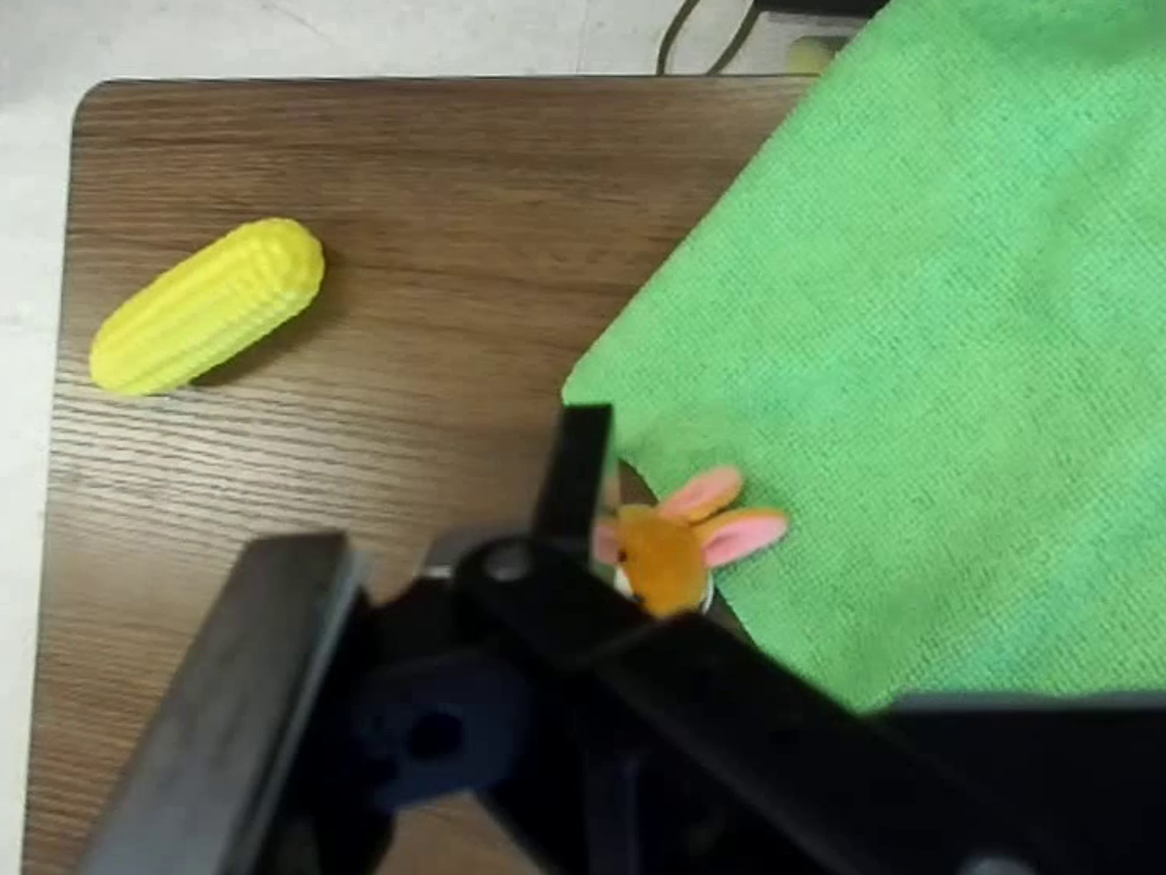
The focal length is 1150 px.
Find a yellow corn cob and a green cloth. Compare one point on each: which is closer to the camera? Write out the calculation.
Yellow corn cob: at (239, 287), depth ≈ 36.0 cm
Green cloth: at (1121, 205), depth ≈ 28.8 cm
Depths: 28.8 < 36.0
Closer: green cloth
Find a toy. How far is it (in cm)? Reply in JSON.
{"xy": [672, 539], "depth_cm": 30.9}
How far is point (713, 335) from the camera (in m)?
0.322
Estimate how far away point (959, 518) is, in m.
0.303
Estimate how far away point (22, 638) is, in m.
1.373
